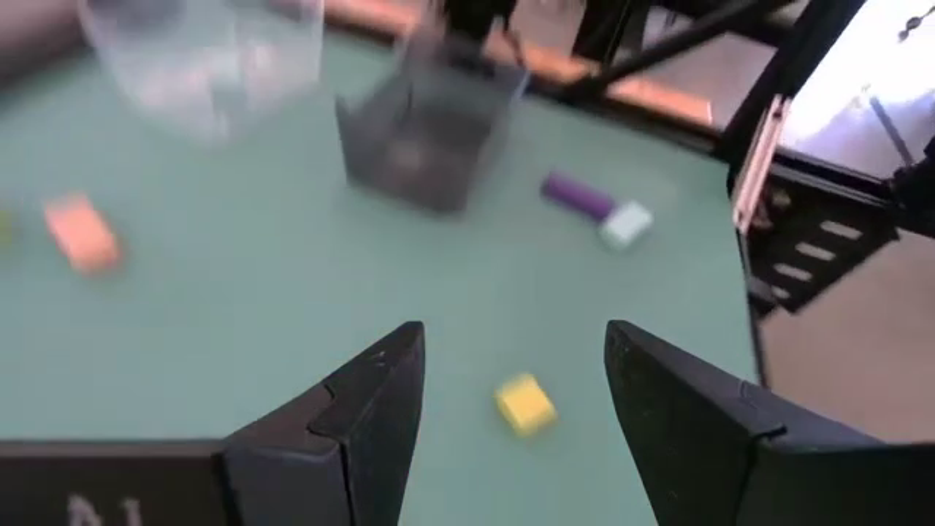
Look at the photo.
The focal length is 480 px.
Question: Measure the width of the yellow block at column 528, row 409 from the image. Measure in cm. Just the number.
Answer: 3.2

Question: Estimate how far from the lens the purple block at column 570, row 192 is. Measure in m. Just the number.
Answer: 0.485

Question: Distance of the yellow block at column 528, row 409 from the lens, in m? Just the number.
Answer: 0.323

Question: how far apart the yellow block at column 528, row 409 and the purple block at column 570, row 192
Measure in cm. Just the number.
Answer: 24.5

